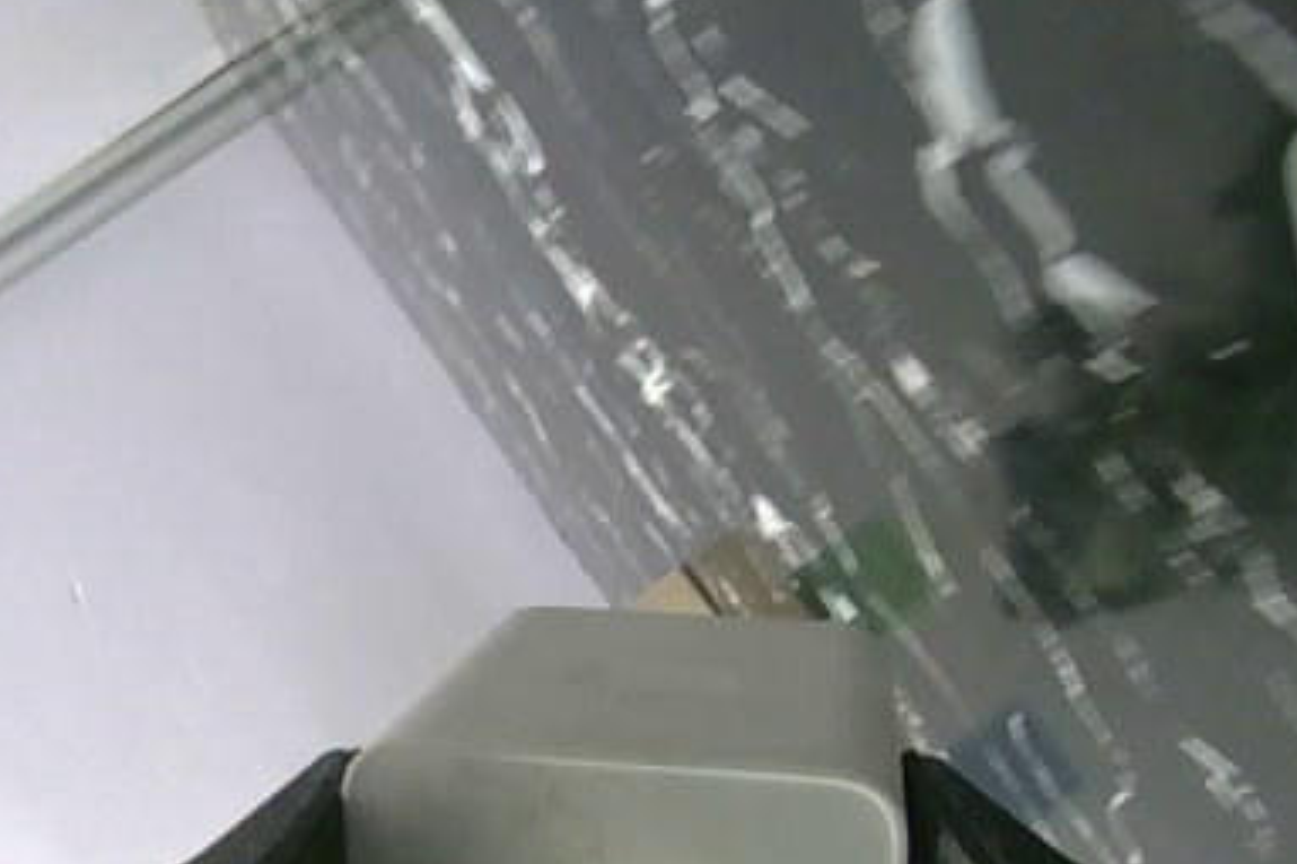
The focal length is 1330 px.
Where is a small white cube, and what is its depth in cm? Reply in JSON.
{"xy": [624, 838], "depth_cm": 11.6}
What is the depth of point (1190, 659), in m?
0.184
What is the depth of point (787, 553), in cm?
35.9
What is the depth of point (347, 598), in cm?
88.9
